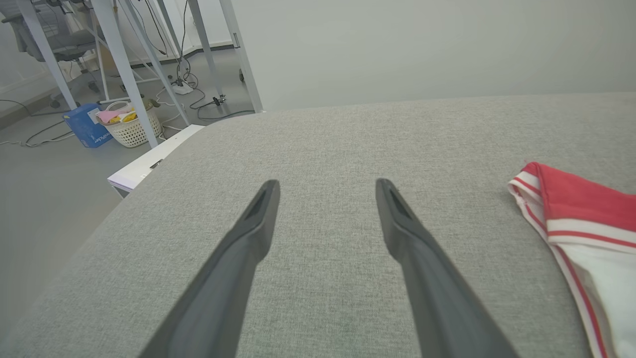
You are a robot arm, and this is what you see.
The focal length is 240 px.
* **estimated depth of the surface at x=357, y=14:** 522 mm
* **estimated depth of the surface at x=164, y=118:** 1466 mm
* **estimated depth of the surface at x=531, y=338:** 135 mm
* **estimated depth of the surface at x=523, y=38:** 485 mm
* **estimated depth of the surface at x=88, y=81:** 2134 mm
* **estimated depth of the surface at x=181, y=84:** 1847 mm
